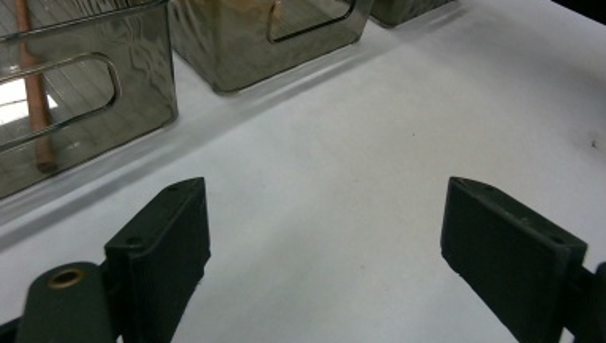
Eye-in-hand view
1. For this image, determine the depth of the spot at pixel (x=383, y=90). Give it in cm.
26.9 cm
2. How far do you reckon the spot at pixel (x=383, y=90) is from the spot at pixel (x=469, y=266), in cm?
20.2 cm
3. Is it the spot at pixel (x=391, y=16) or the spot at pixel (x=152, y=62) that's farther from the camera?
the spot at pixel (x=391, y=16)
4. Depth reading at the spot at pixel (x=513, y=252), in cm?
7.4 cm
